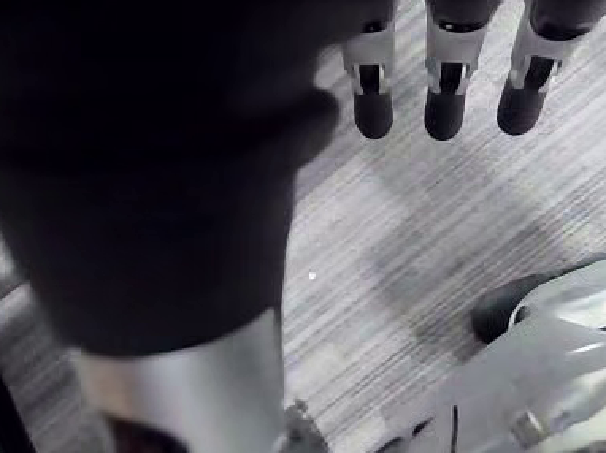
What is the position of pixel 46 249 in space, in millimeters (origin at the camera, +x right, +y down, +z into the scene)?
(-54, 5, 111)

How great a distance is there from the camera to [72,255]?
4.38 inches

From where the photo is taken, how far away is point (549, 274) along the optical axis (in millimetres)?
540

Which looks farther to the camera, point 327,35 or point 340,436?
point 340,436

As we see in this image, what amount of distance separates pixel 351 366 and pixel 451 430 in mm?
454

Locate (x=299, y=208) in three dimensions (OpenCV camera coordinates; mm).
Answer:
(-4, -25, 664)

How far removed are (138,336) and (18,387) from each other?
788 mm

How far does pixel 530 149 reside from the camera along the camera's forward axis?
570 millimetres

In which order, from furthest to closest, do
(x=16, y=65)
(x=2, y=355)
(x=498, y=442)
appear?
1. (x=2, y=355)
2. (x=498, y=442)
3. (x=16, y=65)

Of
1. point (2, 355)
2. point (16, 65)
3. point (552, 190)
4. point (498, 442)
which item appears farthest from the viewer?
point (2, 355)

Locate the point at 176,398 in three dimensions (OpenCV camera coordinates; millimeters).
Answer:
(-31, 43, 125)

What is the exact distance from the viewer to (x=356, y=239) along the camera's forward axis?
0.629 metres

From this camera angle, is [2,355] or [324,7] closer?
[324,7]

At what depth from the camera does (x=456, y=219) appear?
590mm

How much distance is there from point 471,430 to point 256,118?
0.127 metres

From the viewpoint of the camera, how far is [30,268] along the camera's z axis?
0.118m

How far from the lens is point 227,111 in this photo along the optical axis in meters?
0.098

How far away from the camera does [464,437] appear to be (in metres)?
0.155

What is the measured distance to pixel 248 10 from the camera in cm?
8.9

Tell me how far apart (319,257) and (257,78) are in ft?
1.806

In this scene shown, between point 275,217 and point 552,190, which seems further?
point 552,190

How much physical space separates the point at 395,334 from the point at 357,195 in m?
0.190
